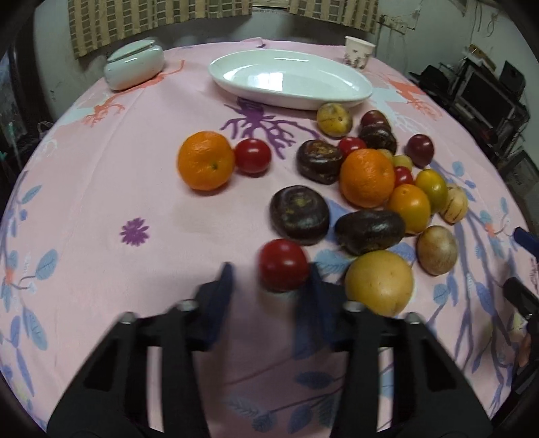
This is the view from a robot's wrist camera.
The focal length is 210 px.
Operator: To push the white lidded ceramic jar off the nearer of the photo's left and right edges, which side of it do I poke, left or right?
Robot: right
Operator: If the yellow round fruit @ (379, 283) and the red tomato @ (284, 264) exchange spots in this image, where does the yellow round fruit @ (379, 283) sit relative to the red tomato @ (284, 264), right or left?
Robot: left
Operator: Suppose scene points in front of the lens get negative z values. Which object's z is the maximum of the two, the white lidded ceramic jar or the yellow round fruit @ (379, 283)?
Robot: the yellow round fruit
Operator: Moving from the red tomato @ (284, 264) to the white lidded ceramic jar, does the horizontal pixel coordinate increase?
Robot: no
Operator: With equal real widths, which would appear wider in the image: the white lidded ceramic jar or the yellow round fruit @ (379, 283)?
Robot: the yellow round fruit
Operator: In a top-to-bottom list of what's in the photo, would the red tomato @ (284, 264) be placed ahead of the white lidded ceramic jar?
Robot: no
